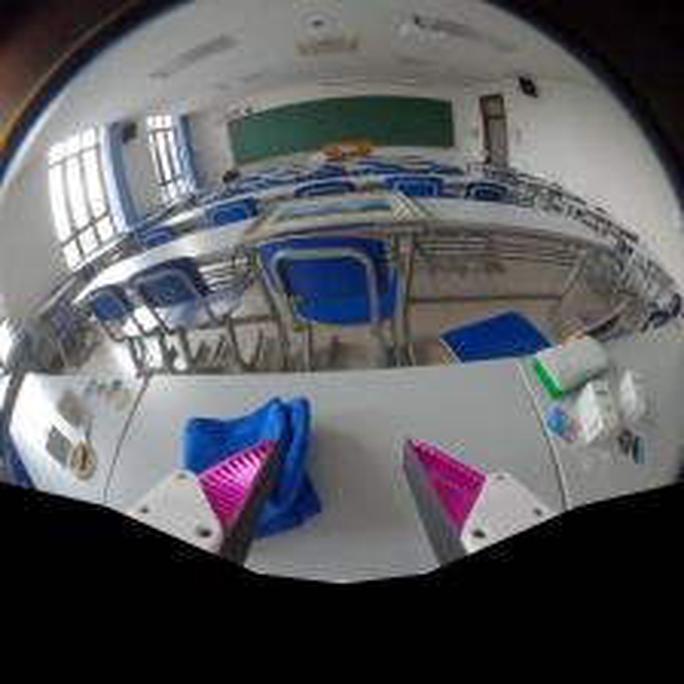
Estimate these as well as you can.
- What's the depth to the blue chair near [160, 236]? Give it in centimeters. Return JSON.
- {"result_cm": 151.2}
